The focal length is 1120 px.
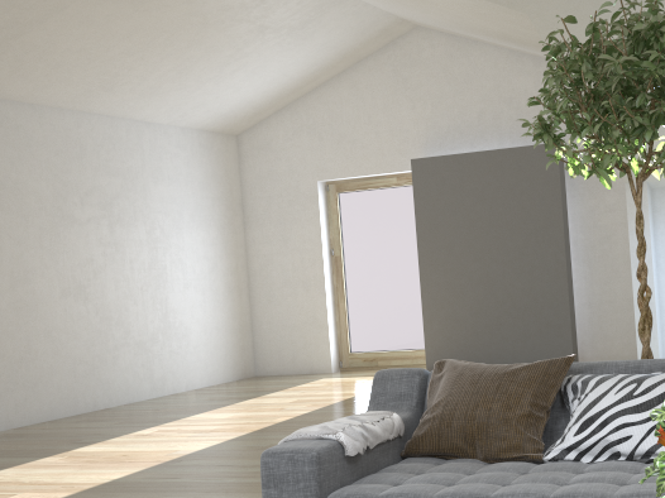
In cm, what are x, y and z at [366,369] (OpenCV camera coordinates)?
(38, 136, 1264)

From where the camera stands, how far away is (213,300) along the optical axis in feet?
40.8

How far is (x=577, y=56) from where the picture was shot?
161 inches

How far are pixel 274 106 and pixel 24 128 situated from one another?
3.32 meters

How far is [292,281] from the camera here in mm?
12839

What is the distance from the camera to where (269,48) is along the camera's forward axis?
438 inches

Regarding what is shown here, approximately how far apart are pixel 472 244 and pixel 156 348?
335 cm

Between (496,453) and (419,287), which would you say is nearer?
(496,453)

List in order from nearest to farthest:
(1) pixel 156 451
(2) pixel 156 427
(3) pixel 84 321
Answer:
(1) pixel 156 451
(2) pixel 156 427
(3) pixel 84 321

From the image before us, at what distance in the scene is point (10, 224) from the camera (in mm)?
9898

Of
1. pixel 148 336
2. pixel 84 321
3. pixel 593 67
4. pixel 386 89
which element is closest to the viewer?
pixel 593 67

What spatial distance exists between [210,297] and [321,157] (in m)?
1.97

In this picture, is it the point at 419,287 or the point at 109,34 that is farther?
the point at 419,287

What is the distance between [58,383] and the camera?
403 inches

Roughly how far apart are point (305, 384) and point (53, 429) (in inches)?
111

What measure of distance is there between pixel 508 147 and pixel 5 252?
16.5ft

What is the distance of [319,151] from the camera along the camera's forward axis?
12.7 meters

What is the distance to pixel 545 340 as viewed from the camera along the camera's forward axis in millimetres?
11133

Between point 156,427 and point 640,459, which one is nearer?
point 640,459

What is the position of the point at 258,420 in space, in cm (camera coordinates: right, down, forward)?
(-56, 132, 876)

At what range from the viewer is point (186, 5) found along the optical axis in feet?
31.5

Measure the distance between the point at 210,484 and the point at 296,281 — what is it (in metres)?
6.83

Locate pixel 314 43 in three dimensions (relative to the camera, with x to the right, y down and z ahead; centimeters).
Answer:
(-17, -206, 1143)
